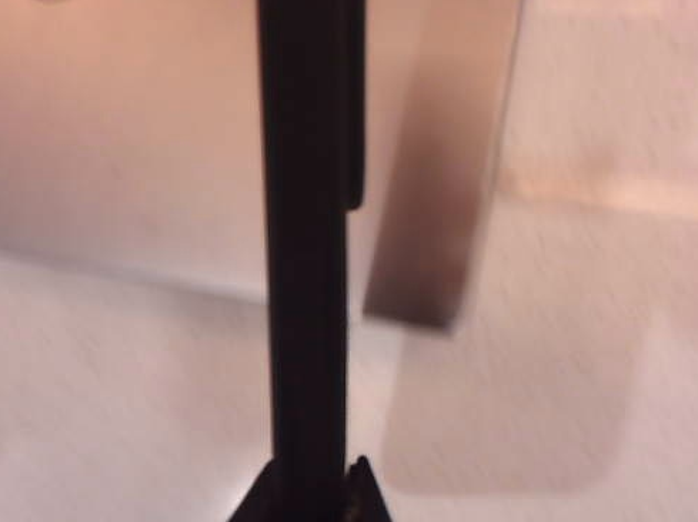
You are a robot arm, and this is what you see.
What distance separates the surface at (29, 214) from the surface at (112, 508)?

10.9 centimeters

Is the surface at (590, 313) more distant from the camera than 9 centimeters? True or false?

true

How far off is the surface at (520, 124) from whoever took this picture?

20.1 centimeters

